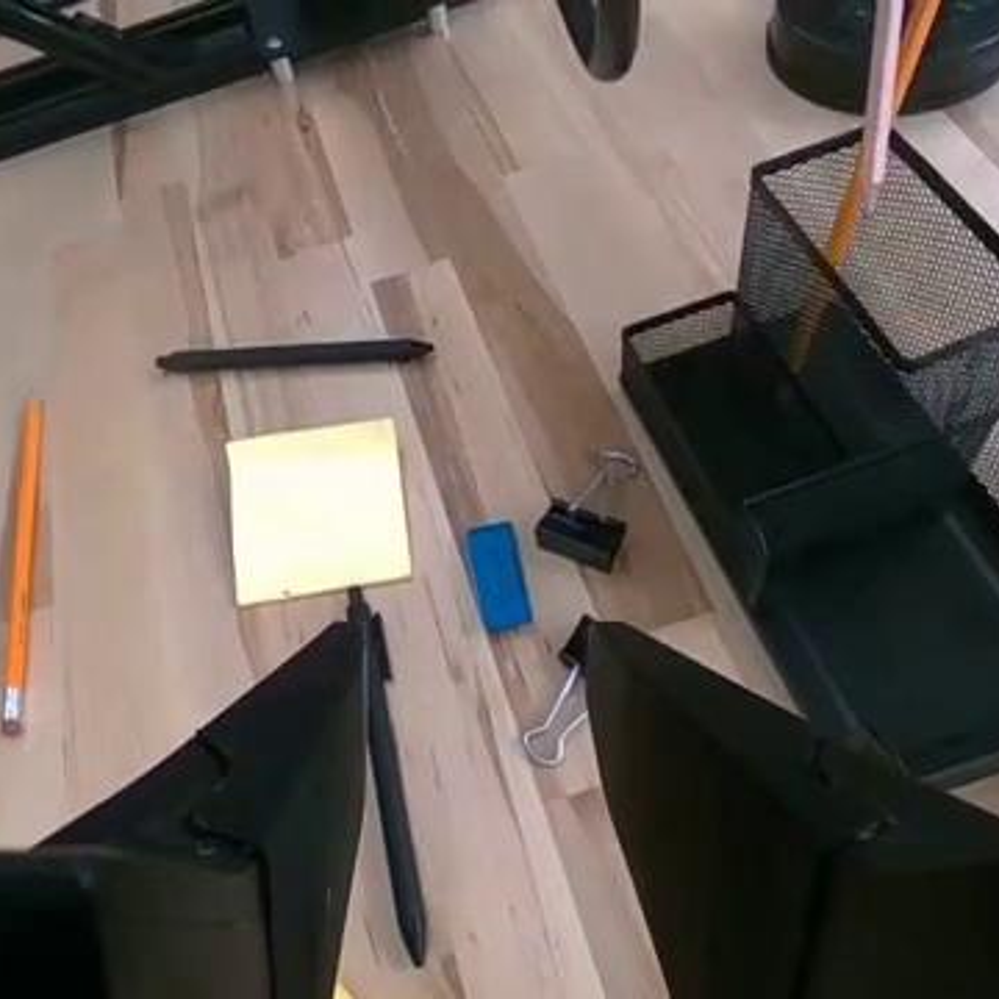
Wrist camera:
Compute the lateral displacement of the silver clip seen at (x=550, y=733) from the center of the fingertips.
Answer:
Right 4.4 cm
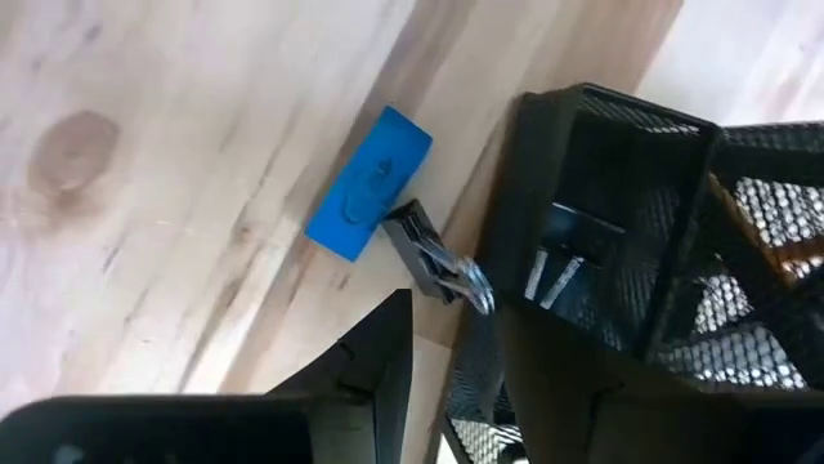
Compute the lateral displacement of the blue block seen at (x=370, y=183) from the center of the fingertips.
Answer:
Left 2.6 cm
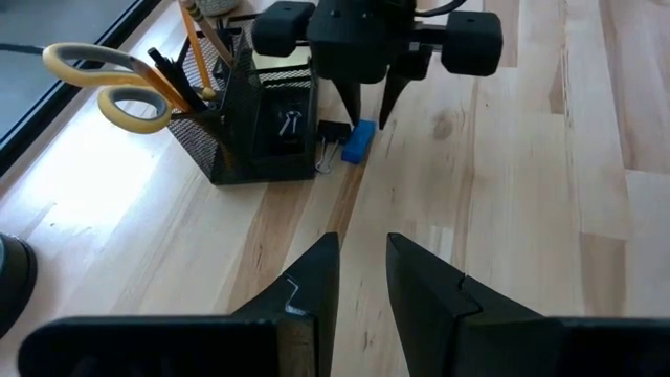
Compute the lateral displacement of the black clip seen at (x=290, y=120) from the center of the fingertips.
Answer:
Left 6.0 cm
